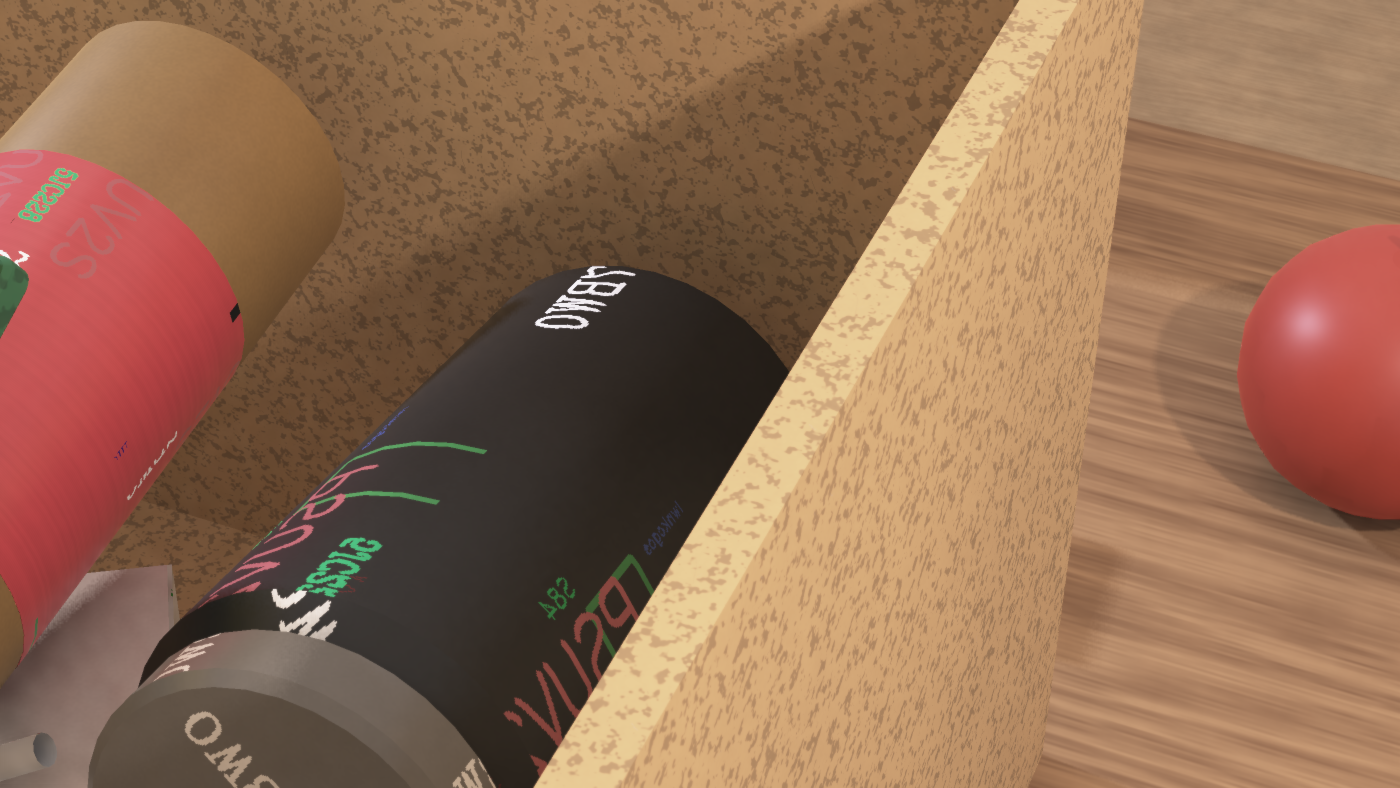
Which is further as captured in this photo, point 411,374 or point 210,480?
point 210,480

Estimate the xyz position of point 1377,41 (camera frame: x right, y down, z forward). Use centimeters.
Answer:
(60.6, -31.5, 247.8)

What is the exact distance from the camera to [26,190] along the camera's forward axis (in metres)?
0.483

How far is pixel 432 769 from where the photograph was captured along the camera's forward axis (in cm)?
39.7

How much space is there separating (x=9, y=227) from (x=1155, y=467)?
0.312m

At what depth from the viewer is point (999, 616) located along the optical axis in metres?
0.508

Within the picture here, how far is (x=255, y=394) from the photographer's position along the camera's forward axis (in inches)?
24.53

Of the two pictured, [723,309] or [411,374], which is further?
[411,374]

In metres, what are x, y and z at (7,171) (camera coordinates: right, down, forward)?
(-0.122, -0.039, 0.489)

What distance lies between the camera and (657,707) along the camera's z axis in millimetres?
312

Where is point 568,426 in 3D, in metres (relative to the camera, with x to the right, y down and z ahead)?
(-0.022, 0.005, 0.462)

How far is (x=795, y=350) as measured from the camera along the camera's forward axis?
0.552m

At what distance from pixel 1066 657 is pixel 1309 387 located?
0.273 feet

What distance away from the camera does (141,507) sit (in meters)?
0.660

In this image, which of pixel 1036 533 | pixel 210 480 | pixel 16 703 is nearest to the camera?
pixel 16 703

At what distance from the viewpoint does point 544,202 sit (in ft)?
1.820

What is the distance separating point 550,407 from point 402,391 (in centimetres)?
14.4

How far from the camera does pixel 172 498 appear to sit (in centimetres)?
65.7

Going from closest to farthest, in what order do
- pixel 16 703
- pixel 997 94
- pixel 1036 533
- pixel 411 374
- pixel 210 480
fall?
pixel 997 94
pixel 16 703
pixel 1036 533
pixel 411 374
pixel 210 480

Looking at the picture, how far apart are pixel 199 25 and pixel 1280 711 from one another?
27.9 centimetres

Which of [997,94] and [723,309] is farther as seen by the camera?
[723,309]

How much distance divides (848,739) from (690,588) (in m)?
0.091

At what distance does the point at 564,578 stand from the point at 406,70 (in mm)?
152
